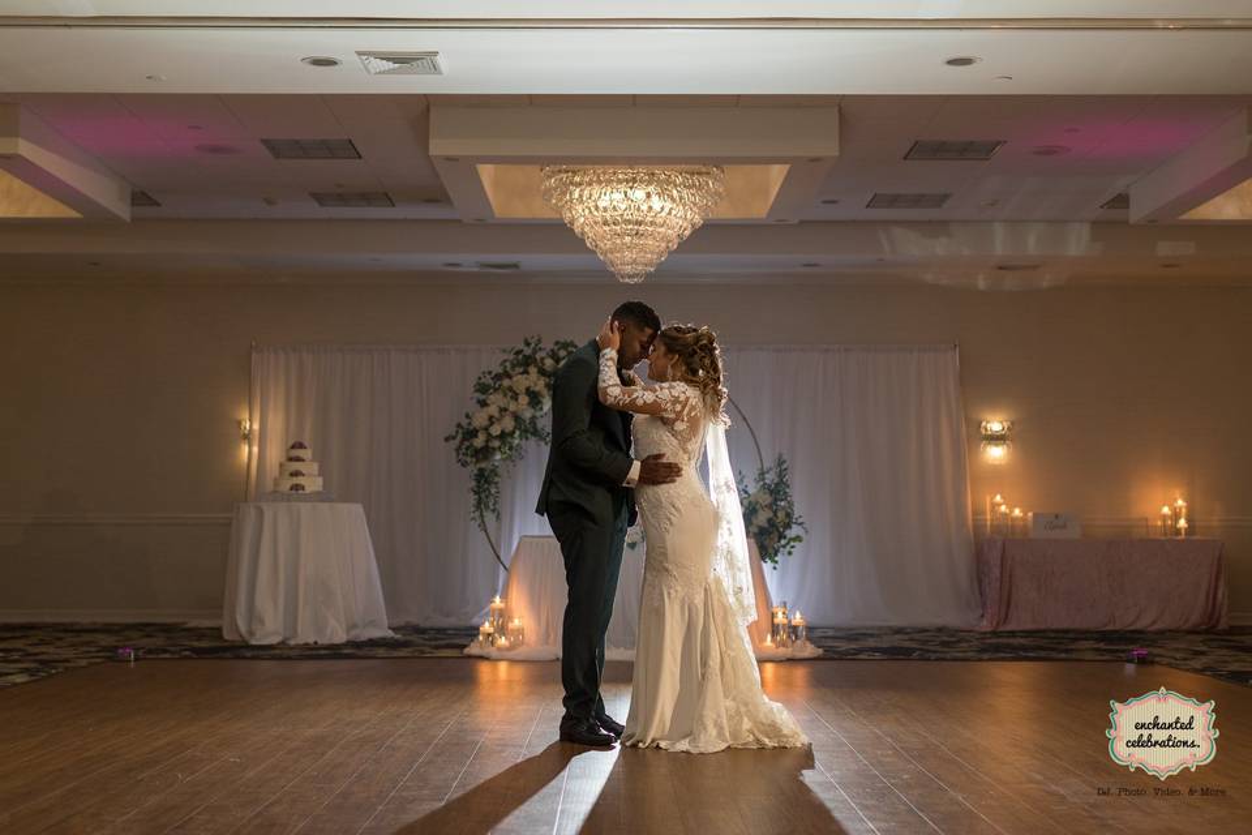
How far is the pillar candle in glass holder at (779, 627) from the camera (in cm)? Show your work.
Opposite edges: (779, 604), (782, 647)
True size ≈ 29.0 cm
Size in the image = sqrt((782 - 779)^2 + (647 - 604)^2) = 43 px
Focal length ≈ 1310 px
Distance from the camera = focal length * true size / size in the image = 1310 * 29.0 / 43 = 883.5 cm
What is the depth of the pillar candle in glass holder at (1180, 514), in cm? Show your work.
Opposite edges: (1179, 497), (1181, 537)
True size ≈ 35.9 cm
Size in the image = sqrt((1181 - 1179)^2 + (537 - 497)^2) = 40 px
Distance from the camera = focal length * true size / size in the image = 1310 * 35.9 / 40 = 1175.7 cm
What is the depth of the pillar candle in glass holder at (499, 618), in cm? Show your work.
Opposite edges: (497, 596), (499, 635)
True size ≈ 26.0 cm
Size in the image = sqrt((499 - 497)^2 + (635 - 596)^2) = 39 px
Distance from the camera = focal length * true size / size in the image = 1310 * 26.0 / 39 = 873.3 cm
